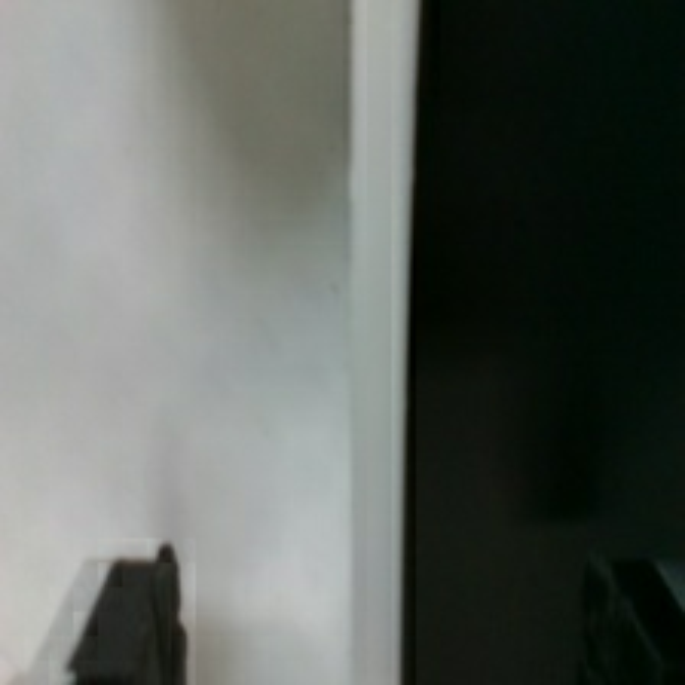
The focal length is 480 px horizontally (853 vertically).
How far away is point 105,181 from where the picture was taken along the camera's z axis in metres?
0.082

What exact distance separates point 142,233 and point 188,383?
0.056 feet

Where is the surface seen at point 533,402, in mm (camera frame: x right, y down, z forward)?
(35, 7, 91)

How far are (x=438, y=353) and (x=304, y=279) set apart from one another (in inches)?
1.02

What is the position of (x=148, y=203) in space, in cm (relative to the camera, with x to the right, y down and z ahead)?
(-3.4, -1.3, 8.2)

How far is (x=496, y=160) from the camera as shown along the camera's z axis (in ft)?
0.269

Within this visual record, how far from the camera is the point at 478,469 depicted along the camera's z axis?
93mm

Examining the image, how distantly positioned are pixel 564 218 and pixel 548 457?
0.085 ft

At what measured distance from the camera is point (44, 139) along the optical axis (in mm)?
81

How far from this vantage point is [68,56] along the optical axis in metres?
0.078

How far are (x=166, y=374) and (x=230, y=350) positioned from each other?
0.49 inches

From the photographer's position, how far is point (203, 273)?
0.085m

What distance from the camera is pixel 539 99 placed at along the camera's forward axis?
80mm

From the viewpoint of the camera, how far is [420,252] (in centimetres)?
8.5

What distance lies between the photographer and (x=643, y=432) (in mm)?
92

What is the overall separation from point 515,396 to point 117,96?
0.246ft

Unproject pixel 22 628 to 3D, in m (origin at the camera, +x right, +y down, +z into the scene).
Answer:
(-0.068, 0.034, 0.100)

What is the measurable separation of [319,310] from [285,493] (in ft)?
0.075
